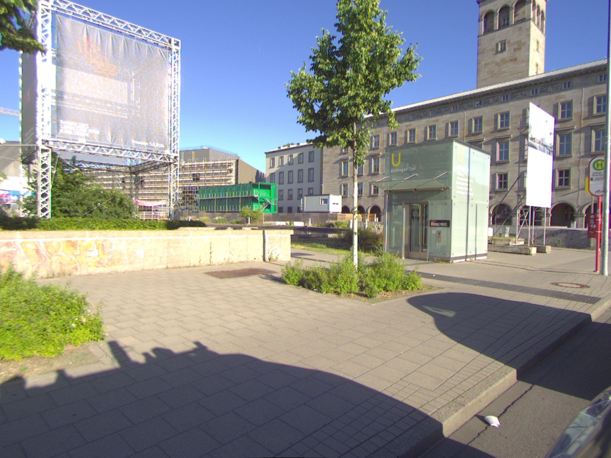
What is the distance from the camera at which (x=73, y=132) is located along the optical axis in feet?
44.1

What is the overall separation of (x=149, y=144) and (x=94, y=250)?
27.4 feet

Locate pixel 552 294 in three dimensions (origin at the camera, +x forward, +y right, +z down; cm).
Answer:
(785, 494, 127)

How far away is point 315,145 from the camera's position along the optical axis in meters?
8.63

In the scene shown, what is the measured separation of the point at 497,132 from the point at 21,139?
56237 mm

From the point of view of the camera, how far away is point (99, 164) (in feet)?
61.8

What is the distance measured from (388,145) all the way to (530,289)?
27.4ft

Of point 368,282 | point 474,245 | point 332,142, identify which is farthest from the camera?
point 474,245

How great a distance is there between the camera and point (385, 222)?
15335 millimetres

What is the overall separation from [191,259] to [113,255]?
195cm

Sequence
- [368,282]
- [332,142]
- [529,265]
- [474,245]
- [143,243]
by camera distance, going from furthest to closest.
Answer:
[474,245] > [529,265] > [143,243] > [332,142] > [368,282]

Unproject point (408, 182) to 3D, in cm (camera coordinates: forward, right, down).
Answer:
(1415, 378, -166)

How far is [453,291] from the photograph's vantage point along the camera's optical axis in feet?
25.9

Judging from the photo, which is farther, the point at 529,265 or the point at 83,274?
the point at 529,265

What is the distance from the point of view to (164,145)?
15795 mm

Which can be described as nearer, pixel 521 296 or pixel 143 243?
pixel 521 296

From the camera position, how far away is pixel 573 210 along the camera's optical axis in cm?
5189

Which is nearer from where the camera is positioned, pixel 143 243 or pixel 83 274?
pixel 83 274

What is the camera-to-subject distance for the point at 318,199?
64.7 m

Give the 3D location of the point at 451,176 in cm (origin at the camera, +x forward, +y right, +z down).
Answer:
(1353, 511, -178)

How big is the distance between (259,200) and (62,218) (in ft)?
203

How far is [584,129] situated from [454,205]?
46.2m

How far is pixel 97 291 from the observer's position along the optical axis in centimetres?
635
